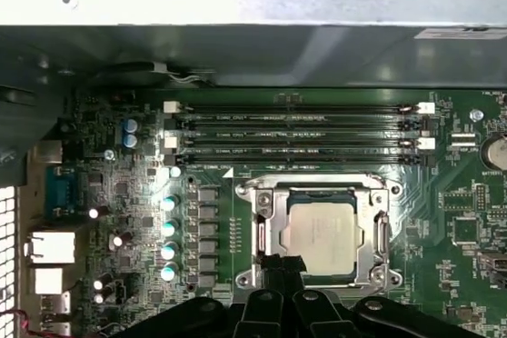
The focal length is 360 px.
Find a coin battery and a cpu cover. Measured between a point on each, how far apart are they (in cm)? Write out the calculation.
Coin battery: pixel (498, 152), depth: about 21.8 cm
Cpu cover: pixel (268, 218), depth: about 21.6 cm
Gap across the image: about 14.7 cm
Depth gap = 21.8 - 21.6 = 0.2 cm
Total distance = sqrt(gap across the image^2 + depth gap^2) = sqrt(14.7^2 + 0.2^2) = 14.7 cm
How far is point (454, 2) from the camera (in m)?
0.074
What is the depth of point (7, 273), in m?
0.177
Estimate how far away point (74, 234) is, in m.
0.190
